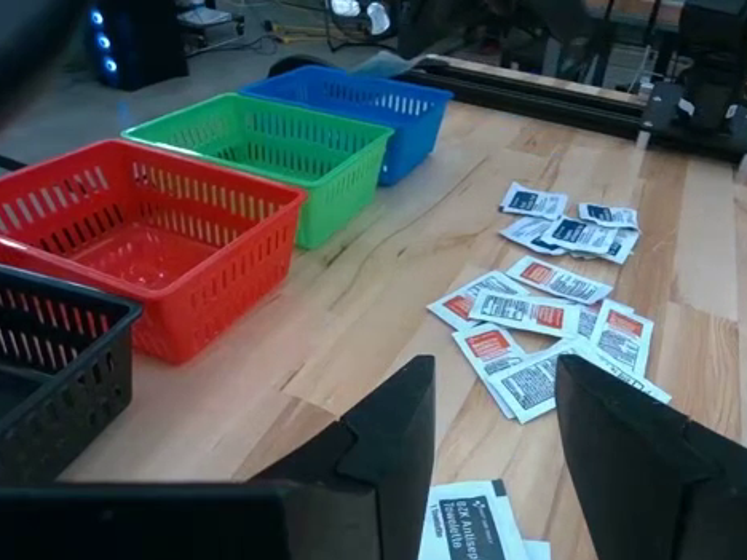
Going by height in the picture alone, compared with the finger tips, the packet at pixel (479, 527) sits lower.
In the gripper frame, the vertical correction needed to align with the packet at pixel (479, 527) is 100 mm down.
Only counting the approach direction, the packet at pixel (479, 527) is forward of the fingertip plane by 62 mm.
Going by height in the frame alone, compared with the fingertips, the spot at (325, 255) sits higher.
